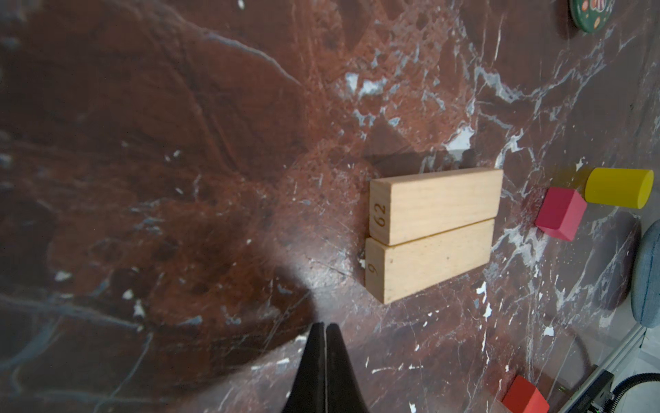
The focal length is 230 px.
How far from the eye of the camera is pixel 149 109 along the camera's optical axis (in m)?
0.065

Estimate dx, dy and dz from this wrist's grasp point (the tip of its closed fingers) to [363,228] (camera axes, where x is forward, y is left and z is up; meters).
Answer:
(0.011, -0.016, 0.041)

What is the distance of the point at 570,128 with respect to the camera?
0.574 ft

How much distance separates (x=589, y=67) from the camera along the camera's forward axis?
17.0 centimetres

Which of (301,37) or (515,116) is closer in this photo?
(301,37)

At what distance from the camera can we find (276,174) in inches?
3.29

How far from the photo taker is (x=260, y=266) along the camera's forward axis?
0.287ft

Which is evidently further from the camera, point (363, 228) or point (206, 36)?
point (363, 228)

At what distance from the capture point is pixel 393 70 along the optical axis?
9.7cm

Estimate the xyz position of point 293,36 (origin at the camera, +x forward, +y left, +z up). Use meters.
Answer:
(0.078, 0.012, 0.053)

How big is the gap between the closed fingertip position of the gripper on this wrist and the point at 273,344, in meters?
0.022

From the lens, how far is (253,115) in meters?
0.077

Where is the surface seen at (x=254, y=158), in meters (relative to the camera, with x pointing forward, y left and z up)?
(0.079, 0.025, 0.015)

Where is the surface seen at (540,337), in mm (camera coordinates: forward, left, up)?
(228, -209, -121)

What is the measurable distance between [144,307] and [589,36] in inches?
11.51

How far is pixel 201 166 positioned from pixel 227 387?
80 millimetres

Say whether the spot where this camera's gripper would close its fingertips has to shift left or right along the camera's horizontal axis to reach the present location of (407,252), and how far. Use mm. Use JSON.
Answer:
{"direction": "right", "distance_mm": 35}

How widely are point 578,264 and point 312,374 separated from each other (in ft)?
1.018

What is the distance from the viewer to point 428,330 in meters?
0.143

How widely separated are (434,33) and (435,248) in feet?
0.296

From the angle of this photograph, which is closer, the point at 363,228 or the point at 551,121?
the point at 363,228

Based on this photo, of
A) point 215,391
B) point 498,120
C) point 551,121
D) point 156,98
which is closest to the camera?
point 156,98

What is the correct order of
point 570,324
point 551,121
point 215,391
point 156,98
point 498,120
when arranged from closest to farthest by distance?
point 156,98 < point 215,391 < point 498,120 < point 551,121 < point 570,324

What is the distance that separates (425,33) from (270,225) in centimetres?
10.1

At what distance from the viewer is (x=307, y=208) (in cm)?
9.1

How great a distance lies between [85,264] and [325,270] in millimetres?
76

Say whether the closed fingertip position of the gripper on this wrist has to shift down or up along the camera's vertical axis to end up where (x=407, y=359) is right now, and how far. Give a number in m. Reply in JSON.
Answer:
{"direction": "down", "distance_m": 0.035}
